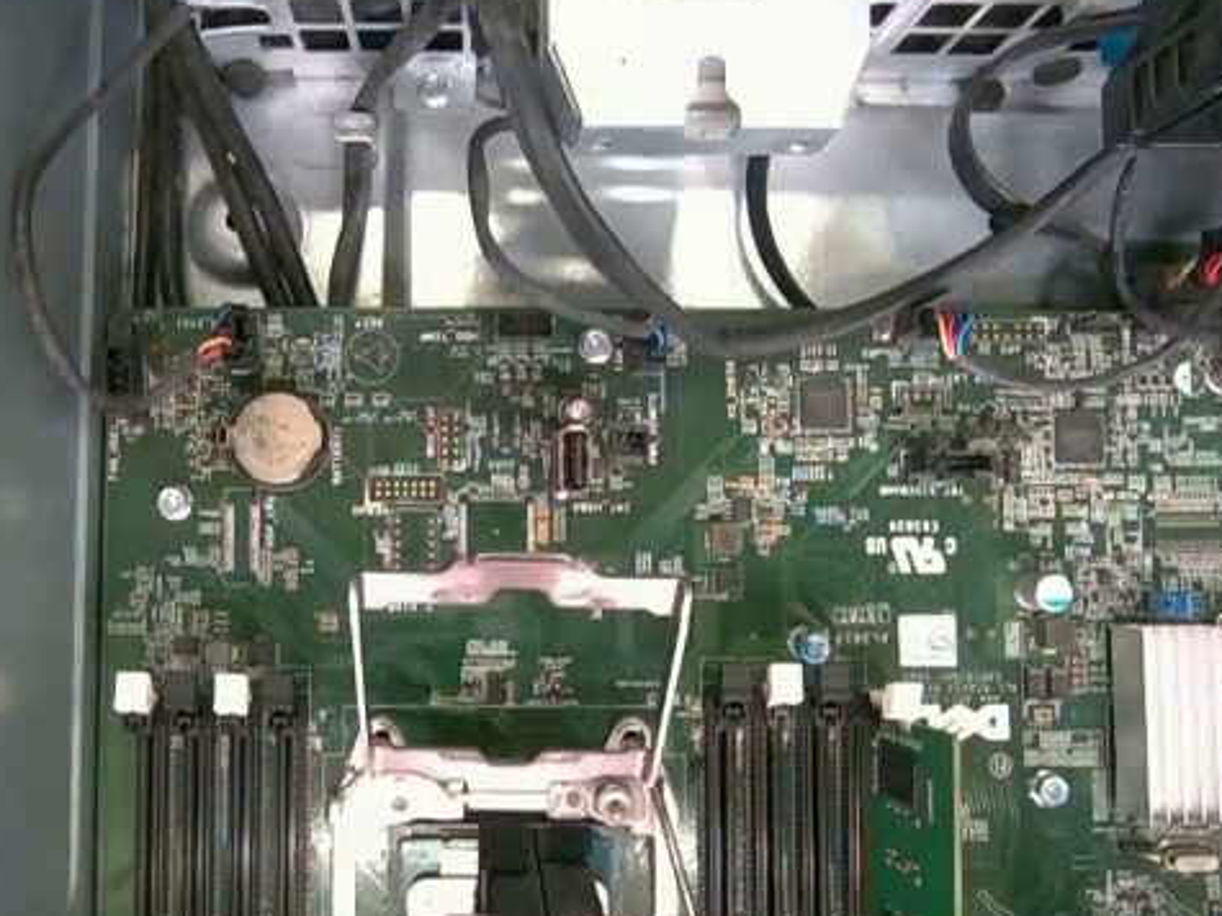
Measure the width of the round silver coin battery located at (276, 441) from the image. A rough figure will do.
In reality, the round silver coin battery located at (276, 441) is 2 cm wide.
From the camera, how far is the cpu cover located at (518, 575)? A rough figure will do.
The camera is separated from the cpu cover located at (518, 575) by 23 cm.
From this vantage point, how far off is the round silver coin battery located at (276, 441)? A rough figure will do.
Relative to the camera, the round silver coin battery located at (276, 441) sits at a depth of 22 cm.
Compute the depth of the ribbed silver heat sink located at (1205, 724) in camera coordinates. A rough figure will do.
The range from the camera to the ribbed silver heat sink located at (1205, 724) is 22 cm.
How far apart, point to point, are the ribbed silver heat sink located at (1205, 724) and the cpu cover located at (518, 575)? A rough figure will do.
The actual distance between the ribbed silver heat sink located at (1205, 724) and the cpu cover located at (518, 575) is close to 15 cm.
